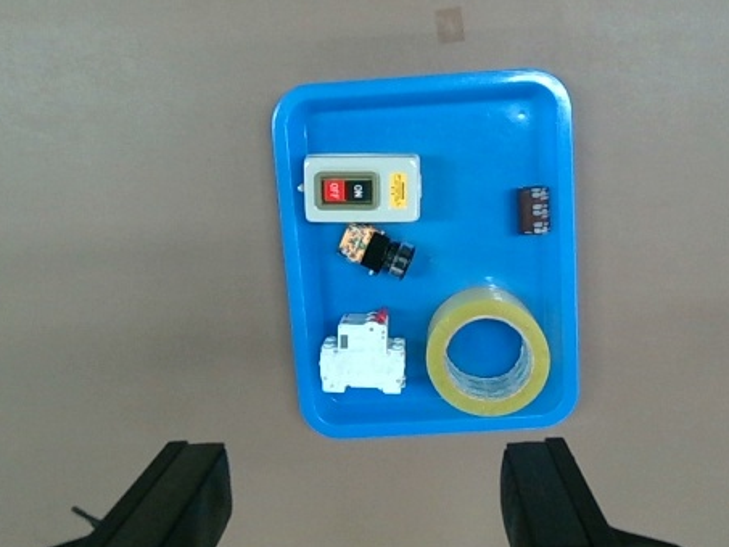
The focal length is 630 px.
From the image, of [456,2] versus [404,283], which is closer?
[456,2]

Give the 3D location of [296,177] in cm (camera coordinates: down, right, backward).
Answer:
(-8.8, -6.1, -57.1)

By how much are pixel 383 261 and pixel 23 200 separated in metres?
0.354

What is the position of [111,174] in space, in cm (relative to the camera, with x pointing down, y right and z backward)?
(-9.5, -23.9, -60.4)

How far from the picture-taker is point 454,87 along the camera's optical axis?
0.540 m

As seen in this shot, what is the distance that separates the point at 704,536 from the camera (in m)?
0.635

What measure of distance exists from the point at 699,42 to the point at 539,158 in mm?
176

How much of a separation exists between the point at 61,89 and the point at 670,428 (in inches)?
26.58

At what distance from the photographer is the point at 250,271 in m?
0.614

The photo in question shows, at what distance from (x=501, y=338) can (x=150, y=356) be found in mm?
349

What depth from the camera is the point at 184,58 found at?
57.4cm

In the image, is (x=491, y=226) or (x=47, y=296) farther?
(x=47, y=296)

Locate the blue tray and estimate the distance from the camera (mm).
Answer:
(559, 111), 534 mm

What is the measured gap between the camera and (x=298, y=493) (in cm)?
66.2

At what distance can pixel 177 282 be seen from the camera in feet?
2.042

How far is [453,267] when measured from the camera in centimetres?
59.7

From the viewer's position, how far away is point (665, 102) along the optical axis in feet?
1.786

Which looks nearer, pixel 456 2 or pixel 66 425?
pixel 456 2
